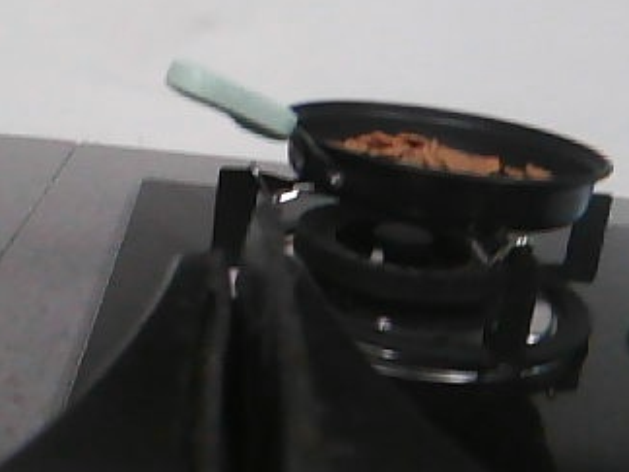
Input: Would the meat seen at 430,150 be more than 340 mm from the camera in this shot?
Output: yes
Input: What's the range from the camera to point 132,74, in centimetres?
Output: ~72.4 cm
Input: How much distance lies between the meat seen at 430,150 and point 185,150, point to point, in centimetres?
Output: ~28.5 cm
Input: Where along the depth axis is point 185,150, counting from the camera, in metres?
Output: ~0.751 m
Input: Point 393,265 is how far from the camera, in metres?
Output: ~0.461 m
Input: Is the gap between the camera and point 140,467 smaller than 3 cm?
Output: no
